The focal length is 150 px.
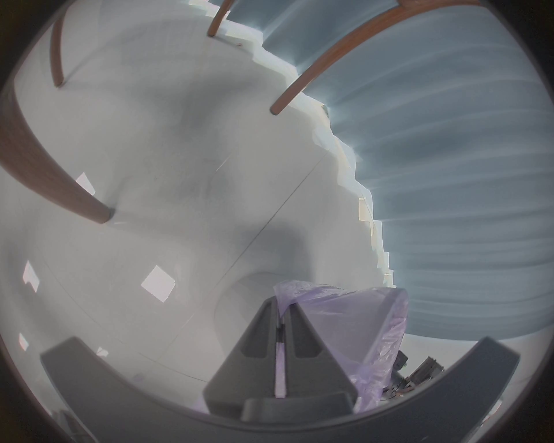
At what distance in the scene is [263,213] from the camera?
0.311 metres

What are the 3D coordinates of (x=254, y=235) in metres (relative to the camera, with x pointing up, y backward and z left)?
(-0.027, -0.295, 0.043)

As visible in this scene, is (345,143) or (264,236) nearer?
(264,236)

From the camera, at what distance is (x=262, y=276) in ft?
0.975

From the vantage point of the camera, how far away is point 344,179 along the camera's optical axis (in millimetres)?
532

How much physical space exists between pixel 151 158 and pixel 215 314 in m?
0.291

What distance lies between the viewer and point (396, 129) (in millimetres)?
356

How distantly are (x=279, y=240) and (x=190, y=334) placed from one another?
0.257 m

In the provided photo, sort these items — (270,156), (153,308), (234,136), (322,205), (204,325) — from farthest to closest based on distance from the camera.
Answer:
(322,205)
(270,156)
(234,136)
(204,325)
(153,308)

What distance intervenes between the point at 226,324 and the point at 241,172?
300mm

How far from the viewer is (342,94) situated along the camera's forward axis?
0.378 metres

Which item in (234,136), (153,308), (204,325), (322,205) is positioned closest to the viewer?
(153,308)

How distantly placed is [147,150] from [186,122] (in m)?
0.089

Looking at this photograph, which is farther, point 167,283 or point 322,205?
point 322,205

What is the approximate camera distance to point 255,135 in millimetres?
308

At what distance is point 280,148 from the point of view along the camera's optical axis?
350 mm

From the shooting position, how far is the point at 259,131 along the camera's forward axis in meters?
0.315

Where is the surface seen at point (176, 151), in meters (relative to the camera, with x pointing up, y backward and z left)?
(0.121, -0.213, 0.173)

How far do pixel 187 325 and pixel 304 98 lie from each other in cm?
69.7

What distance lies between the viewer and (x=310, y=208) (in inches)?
15.74

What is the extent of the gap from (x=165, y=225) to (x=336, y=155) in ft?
1.865

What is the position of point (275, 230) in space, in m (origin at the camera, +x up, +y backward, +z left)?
(-0.020, -0.325, 0.004)
